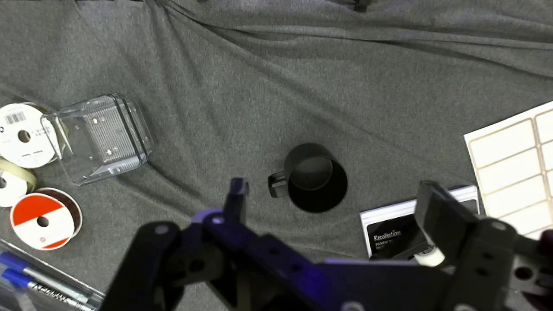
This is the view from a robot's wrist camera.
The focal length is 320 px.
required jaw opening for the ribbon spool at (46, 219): 104 millimeters.
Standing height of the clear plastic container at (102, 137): 88 millimeters.
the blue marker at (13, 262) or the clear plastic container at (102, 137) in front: The clear plastic container.
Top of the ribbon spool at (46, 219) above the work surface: 30 millimeters.
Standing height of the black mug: 96 millimeters.
